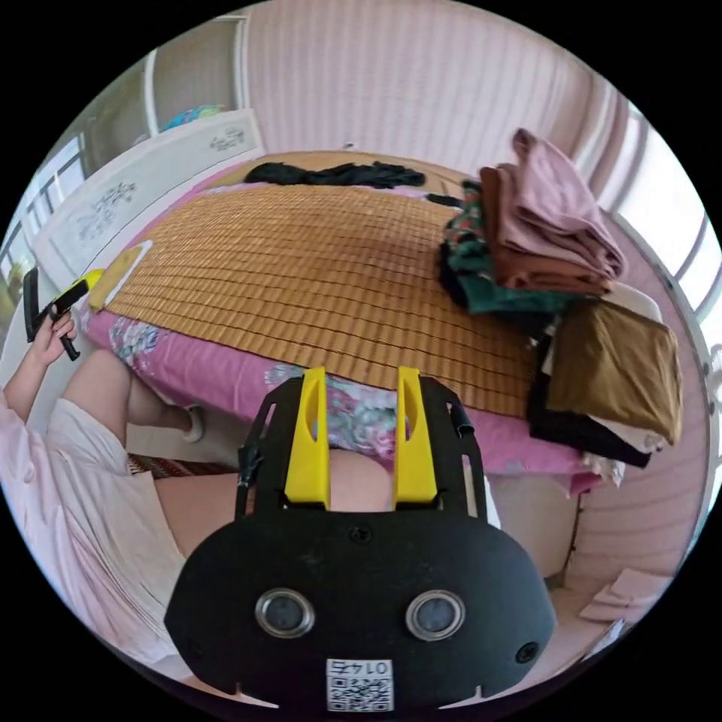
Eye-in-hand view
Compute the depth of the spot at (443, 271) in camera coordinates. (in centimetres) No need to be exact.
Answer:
47
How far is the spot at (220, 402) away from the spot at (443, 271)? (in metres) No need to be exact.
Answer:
0.56
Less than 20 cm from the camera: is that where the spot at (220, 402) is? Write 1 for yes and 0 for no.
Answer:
0
